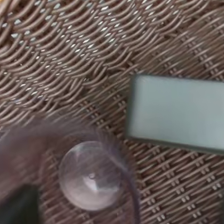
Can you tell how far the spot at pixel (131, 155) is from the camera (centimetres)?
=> 25.1 centimeters.
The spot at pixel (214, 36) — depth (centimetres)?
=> It's roughly 24.2 centimeters from the lens.
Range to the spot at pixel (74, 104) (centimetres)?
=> Approximately 26.1 centimeters.
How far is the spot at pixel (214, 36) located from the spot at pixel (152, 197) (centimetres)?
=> They're about 12.4 centimeters apart.
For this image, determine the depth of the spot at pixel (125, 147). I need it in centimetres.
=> Roughly 25.2 centimeters from the viewpoint.
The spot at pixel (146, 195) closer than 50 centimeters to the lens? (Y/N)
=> Y
